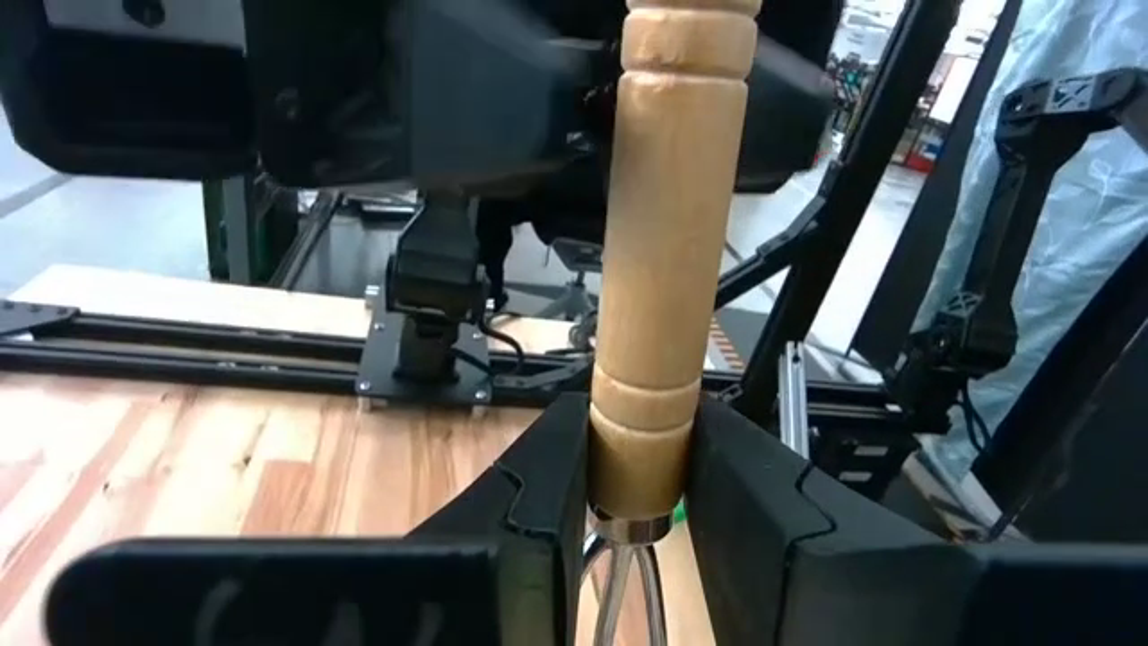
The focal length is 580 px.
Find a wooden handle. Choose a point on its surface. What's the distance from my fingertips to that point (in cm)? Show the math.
Where the fingertips would meet: at (631, 429), depth ≈ 11.0 cm
Wooden handle: at (687, 36), depth ≈ 7.0 cm
Ahead = object depth - fingertip depth = 7.0 - 11.0 = -4.0 cm
Right of the fingertips ≈ 0.3 cm
Down from the fingertips ≈ -5.4 cm
Straight-line distance = √(ahead² + right² + down²) = √((-4.0)² + 0.3² + (-5.4)²) = 6.7 cm
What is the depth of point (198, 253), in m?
2.256
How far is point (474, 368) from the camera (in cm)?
59.9
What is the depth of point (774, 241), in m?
0.581
